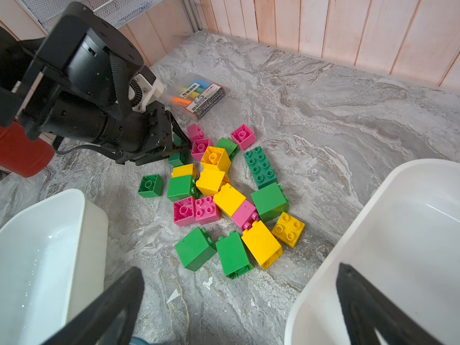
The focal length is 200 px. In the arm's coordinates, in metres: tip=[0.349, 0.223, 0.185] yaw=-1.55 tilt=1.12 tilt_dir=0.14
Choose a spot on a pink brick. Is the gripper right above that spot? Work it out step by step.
Pink brick: pixel (207, 209)
Going straight down, the gripper lands at: (273, 301)
Gap right in the picture ≈ -0.080 m
Gap up in the picture ≈ 0.105 m
Picture right, in the arm's axes = (cos(yaw), sin(yaw)) = (cos(-1.55), sin(-1.55)) = (0.021, -1.000)
Picture up, in the arm's axes = (-sin(yaw), cos(yaw)) = (1.000, 0.021)
Move = gap right × picture right + gap up × picture up = -0.080 × (0.021, -1.000) + 0.105 × (1.000, 0.021) = (0.103, 0.082) m
Target = tip + move = (0.349, 0.223) + (0.103, 0.082) = (0.452, 0.305) m
Distance to move = √(0.103² + 0.082²) = 0.132 m
Lined up (within 0.02 m)? 0.132 ≥ 0.02, so no
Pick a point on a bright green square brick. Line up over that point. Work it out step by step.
Bright green square brick: pixel (195, 248)
Going straight down, the gripper lands at: (273, 301)
Gap right in the picture ≈ -0.089 m
Gap up in the picture ≈ 0.054 m
Picture right, in the arm's axes = (cos(yaw), sin(yaw)) = (cos(-1.55), sin(-1.55)) = (0.021, -1.000)
Picture up, in the arm's axes = (-sin(yaw), cos(yaw)) = (1.000, 0.021)
Move = gap right × picture right + gap up × picture up = -0.089 × (0.021, -1.000) + 0.054 × (1.000, 0.021) = (0.052, 0.090) m
Target = tip + move = (0.349, 0.223) + (0.052, 0.090) = (0.401, 0.313) m
Distance to move = √(0.052² + 0.090²) = 0.104 m
Lined up before the move (within 0.02 m)? 0.104 ≥ 0.02, so no
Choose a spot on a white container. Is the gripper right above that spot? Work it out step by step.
White container: pixel (39, 277)
Going straight down, the gripper lands at: (273, 301)
Gap right in the picture ≈ -0.369 m
Gap up in the picture ≈ 0.039 m
Picture right, in the arm's axes = (cos(yaw), sin(yaw)) = (cos(-1.55), sin(-1.55)) = (0.021, -1.000)
Picture up, in the arm's axes = (-sin(yaw), cos(yaw)) = (1.000, 0.021)
Move = gap right × picture right + gap up × picture up = -0.369 × (0.021, -1.000) + 0.039 × (1.000, 0.021) = (0.031, 0.370) m
Target = tip + move = (0.349, 0.223) + (0.031, 0.370) = (0.380, 0.593) m
Distance to move = √(0.031² + 0.370²) = 0.371 m
Lined up (within 0.02 m)? 0.371 ≥ 0.02, so no
